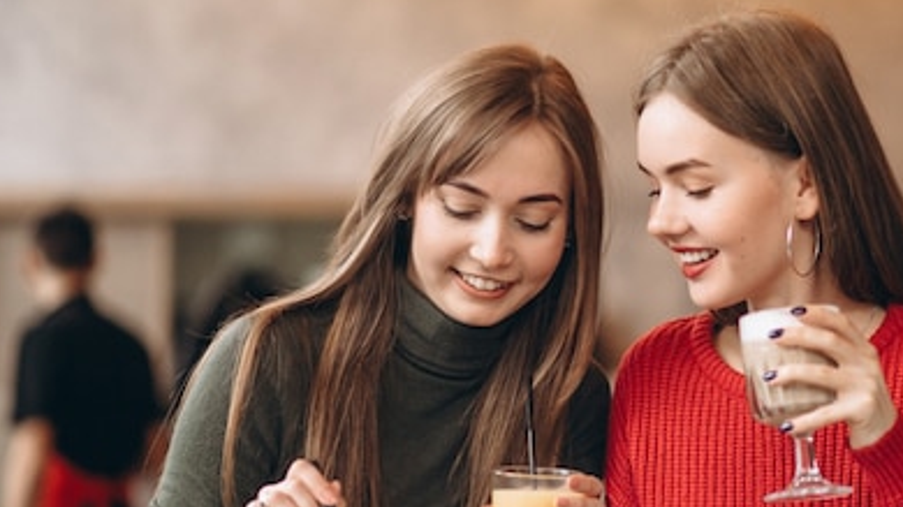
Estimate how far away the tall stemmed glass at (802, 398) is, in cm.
207.8
